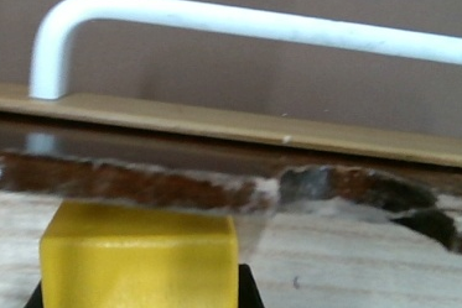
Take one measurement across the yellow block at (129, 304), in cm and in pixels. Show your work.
True size: about 5.0 cm
Endpoints: (43, 304), (238, 304)
Size in the image = 238 - 43 = 195 px
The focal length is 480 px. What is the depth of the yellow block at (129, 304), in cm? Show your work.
Depth = focal length * true size / size in the image = 480 * 5.0 / 195 = 12.3 cm
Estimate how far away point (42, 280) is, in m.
0.121
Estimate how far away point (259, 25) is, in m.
0.127
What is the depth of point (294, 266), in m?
0.168
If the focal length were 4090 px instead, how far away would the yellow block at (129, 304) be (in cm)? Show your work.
Depth = focal length * true size / size in the image = 4090 * 5.0 / 195 = 104.9 cm
